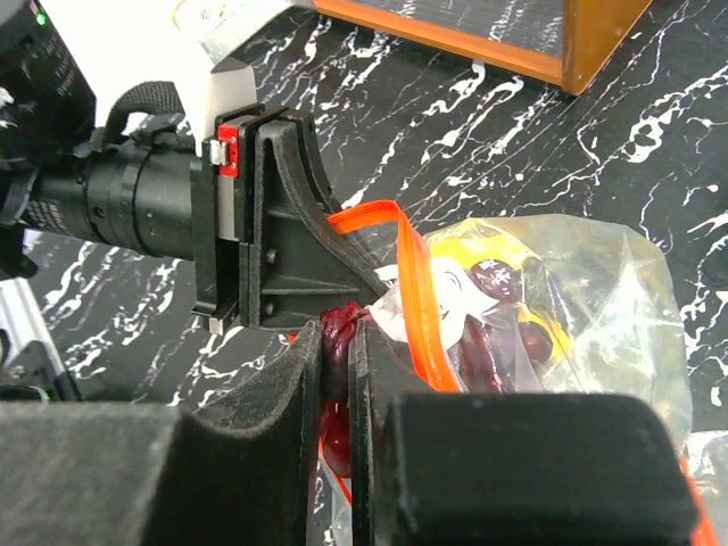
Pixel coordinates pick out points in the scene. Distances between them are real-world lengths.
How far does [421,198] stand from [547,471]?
390mm

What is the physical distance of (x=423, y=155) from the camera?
0.426m

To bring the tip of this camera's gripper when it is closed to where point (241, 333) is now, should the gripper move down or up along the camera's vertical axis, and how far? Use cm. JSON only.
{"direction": "down", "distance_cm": 3.8}

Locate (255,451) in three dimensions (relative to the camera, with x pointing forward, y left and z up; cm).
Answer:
(5.3, 1.3, -2.1)

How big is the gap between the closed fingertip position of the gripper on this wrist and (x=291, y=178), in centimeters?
7.2

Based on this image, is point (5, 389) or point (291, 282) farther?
point (5, 389)

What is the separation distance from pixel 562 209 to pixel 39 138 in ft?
1.111

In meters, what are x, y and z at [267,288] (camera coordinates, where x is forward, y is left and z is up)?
(0.213, 0.046, -0.005)

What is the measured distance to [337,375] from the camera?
0.409 ft

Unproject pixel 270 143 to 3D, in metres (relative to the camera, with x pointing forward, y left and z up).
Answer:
(0.180, 0.038, 0.054)

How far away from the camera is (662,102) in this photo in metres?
0.357

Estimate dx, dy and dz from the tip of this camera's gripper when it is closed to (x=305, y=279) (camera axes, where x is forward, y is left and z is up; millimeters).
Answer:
(71, 21, 16)

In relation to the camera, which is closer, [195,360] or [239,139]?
[239,139]

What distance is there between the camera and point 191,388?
0.428 metres

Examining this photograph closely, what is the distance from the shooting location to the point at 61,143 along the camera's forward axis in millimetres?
186

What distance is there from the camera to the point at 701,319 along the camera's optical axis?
0.962 feet

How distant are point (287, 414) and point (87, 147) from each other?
186 mm

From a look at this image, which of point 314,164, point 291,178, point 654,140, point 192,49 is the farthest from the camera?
point 654,140

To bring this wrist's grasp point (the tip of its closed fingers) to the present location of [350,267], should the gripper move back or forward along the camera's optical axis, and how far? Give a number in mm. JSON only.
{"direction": "forward", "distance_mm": 64}

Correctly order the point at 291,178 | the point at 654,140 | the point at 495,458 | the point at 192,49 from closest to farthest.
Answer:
the point at 495,458 < the point at 192,49 < the point at 291,178 < the point at 654,140

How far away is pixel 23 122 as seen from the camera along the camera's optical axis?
0.552ft

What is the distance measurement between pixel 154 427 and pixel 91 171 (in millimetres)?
207

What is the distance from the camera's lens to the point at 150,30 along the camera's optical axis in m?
0.155

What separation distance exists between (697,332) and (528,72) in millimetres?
252

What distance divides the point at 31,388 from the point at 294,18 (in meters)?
0.545

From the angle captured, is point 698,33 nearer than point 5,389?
Yes

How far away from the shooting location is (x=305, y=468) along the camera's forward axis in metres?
0.098
